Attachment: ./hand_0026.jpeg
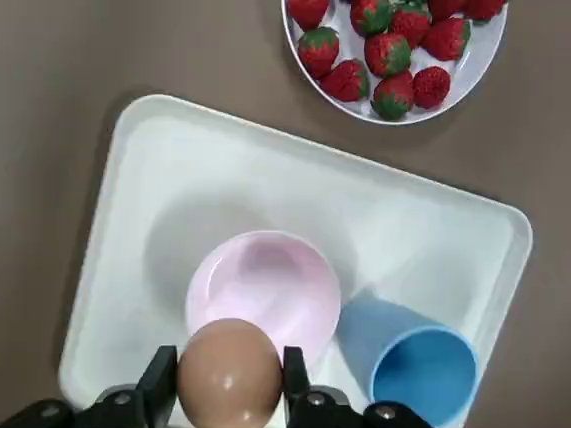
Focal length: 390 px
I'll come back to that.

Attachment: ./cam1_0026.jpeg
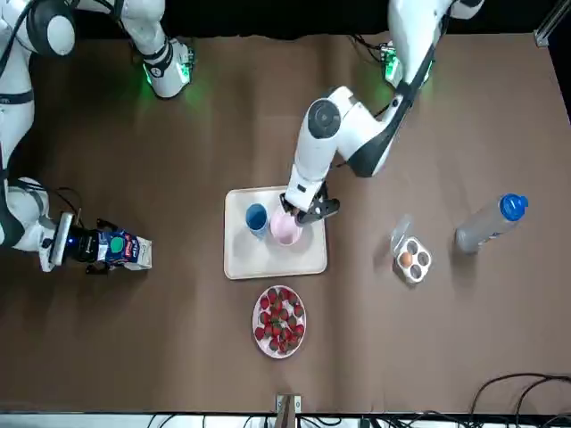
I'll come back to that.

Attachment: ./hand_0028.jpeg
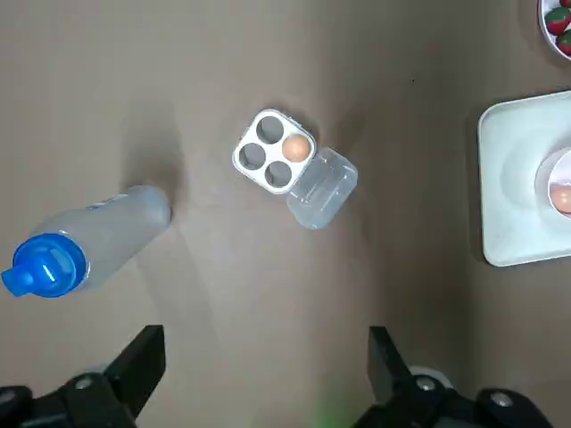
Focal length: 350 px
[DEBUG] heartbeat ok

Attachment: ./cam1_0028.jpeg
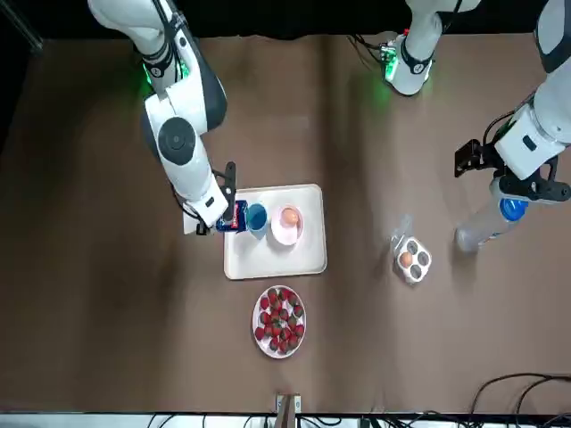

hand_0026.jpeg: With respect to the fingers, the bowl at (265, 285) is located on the right.
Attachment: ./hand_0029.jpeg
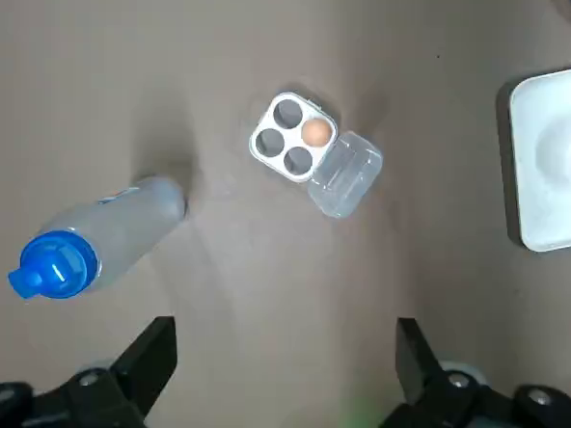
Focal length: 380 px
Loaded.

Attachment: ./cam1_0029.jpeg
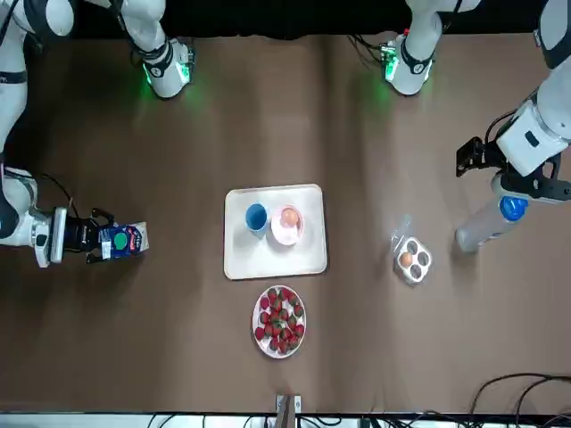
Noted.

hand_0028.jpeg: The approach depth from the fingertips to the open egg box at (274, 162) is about 38.2 cm.
